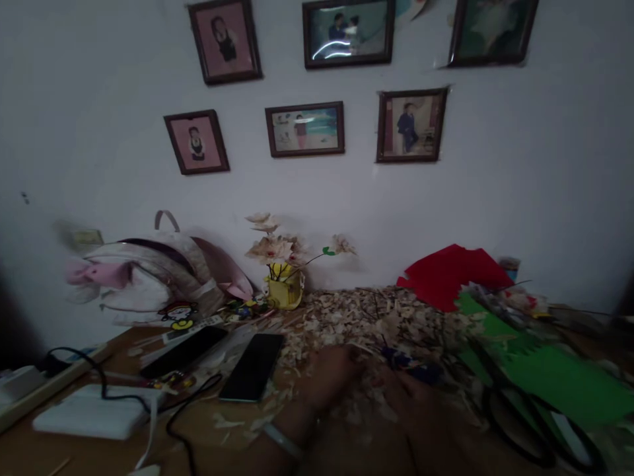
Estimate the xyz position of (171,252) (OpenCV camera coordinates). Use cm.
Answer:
(-39.2, 5.2, 58.5)

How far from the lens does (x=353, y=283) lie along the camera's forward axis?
674 mm

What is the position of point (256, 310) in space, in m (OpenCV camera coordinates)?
(-0.162, 0.262, 0.574)

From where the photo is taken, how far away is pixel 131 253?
46.8 centimetres

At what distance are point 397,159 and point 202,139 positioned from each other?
1.780 ft

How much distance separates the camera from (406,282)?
58.8cm

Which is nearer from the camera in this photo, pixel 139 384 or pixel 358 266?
pixel 139 384

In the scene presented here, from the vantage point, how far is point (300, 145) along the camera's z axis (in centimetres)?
55.1

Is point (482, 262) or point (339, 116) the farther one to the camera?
point (482, 262)

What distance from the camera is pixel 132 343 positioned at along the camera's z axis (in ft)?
1.652

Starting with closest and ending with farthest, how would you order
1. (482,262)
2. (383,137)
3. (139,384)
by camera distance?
(139,384), (383,137), (482,262)

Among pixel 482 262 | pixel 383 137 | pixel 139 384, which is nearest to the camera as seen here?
pixel 139 384

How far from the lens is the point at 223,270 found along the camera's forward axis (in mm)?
691

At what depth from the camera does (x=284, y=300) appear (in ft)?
1.967

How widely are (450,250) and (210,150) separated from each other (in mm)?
783

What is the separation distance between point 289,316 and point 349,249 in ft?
1.021

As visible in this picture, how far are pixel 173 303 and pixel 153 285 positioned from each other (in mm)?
86

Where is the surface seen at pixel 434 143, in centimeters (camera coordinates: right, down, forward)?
(29.3, -31.3, 49.1)

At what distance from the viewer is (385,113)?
19.36 inches

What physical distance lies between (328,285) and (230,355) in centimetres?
35.1

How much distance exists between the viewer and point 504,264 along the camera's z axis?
1.797 ft

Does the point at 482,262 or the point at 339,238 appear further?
the point at 482,262

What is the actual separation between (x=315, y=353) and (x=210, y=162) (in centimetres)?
69.5
